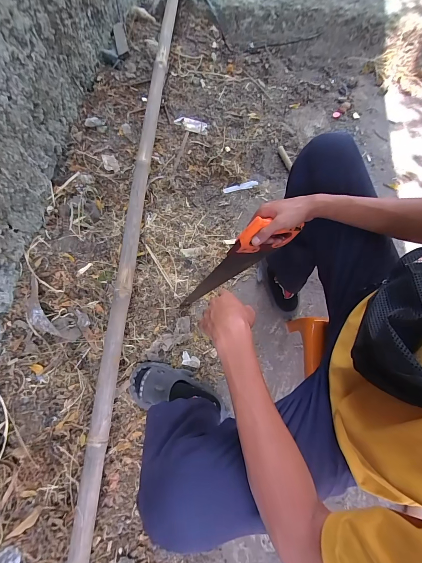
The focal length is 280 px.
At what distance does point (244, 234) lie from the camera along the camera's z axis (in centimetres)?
59.0

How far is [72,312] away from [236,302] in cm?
59.6

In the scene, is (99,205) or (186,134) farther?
(186,134)

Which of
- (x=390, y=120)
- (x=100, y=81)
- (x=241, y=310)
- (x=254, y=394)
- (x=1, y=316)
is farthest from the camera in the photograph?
(x=390, y=120)

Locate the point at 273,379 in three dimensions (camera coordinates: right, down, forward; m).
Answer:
(0.201, 0.316, 0.910)

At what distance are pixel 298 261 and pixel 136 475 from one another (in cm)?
75.5

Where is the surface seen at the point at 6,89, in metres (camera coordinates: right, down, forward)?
(-0.534, -0.501, 0.735)

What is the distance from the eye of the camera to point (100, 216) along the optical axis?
37.91 inches

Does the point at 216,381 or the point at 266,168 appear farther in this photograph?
the point at 266,168

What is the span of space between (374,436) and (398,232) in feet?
1.19

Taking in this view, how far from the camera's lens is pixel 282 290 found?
34.80 inches

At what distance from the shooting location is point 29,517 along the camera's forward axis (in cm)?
69.2

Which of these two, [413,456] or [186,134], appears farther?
[186,134]

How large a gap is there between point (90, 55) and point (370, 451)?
4.910 ft

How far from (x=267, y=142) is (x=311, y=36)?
2.181 feet

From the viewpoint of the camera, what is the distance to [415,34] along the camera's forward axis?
136.8 cm

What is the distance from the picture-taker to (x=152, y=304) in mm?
926

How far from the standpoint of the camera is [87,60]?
108.6 centimetres

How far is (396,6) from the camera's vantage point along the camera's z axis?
136.5cm

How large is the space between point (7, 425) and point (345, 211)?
3.379 ft

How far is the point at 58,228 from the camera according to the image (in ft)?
2.99

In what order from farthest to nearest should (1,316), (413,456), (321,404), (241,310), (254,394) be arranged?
(1,316)
(321,404)
(241,310)
(254,394)
(413,456)

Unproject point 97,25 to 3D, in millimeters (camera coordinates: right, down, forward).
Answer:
(-469, -1056, 1156)
